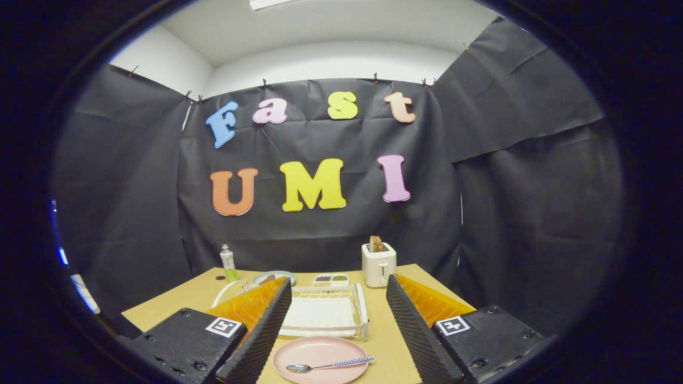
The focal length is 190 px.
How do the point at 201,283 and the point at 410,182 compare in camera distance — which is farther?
the point at 410,182

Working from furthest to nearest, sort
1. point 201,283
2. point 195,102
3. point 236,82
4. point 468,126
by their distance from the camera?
point 236,82
point 195,102
point 468,126
point 201,283

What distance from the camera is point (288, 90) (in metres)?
1.13

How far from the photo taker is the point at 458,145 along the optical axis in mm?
1034

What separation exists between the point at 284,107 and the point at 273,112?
8.1 centimetres

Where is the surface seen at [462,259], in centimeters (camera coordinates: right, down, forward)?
(78.2, 48.3, 98.6)

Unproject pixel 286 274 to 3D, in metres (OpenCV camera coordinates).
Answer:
(-0.257, 0.433, 0.795)

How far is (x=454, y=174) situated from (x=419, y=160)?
0.871 feet

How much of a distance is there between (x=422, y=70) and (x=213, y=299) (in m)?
2.26

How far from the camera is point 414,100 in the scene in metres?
1.21

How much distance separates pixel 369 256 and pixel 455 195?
0.78 meters

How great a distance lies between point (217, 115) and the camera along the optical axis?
3.422 ft

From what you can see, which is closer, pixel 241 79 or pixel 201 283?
pixel 201 283

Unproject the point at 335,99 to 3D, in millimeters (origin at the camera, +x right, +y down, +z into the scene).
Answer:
(-39, -712, 1157)

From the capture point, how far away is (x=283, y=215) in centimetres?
101.1

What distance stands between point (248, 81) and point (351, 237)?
5.009 feet

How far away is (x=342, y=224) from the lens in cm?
104.2

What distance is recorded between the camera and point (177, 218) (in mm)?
864

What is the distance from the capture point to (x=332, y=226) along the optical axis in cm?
103.4

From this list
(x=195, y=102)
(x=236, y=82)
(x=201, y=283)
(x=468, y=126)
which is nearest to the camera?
(x=201, y=283)

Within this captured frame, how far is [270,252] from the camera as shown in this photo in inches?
38.14

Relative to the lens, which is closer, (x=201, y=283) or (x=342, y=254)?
(x=201, y=283)

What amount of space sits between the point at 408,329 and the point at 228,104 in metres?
1.53
